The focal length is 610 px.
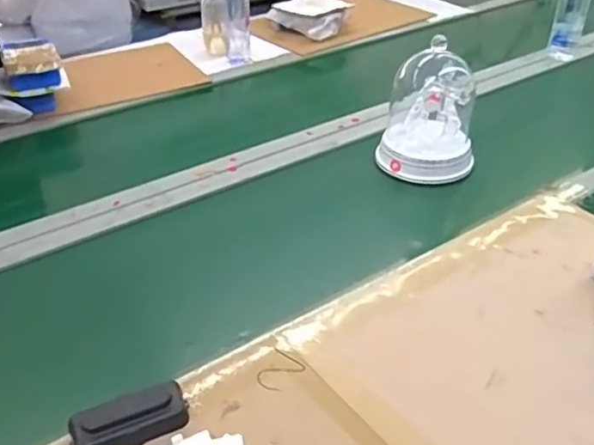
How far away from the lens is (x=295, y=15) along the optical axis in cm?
149.5

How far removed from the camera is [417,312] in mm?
702

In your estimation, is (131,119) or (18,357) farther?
(131,119)

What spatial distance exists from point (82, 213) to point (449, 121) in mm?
581

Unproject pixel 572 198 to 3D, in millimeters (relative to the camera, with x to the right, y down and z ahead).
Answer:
(404, -35, 903)

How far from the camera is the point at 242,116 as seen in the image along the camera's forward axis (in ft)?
4.520

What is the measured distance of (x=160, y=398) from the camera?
57.1 cm

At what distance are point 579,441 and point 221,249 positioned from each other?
48.4cm

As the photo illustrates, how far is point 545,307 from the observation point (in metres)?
0.712

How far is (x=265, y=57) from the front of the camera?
142.1 centimetres

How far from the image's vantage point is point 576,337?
0.673 meters

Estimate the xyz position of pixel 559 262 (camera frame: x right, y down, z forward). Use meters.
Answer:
(0.333, 0.051, 0.786)

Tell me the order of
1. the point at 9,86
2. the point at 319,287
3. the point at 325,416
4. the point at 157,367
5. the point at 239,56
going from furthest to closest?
the point at 239,56
the point at 9,86
the point at 319,287
the point at 157,367
the point at 325,416

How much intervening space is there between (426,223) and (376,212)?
80 mm

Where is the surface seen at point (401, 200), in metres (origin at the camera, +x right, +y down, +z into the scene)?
(0.162, -0.035, 0.953)

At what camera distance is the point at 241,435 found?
56.8 centimetres

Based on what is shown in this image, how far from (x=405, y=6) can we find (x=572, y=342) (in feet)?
5.089

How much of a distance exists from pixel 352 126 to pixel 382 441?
0.672 meters

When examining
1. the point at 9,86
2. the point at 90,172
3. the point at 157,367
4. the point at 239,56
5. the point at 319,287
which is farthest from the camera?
the point at 239,56

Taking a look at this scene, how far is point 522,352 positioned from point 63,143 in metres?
0.924

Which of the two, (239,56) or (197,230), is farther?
(239,56)

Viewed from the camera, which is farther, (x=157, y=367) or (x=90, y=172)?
(x=90, y=172)

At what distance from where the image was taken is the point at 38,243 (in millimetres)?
837
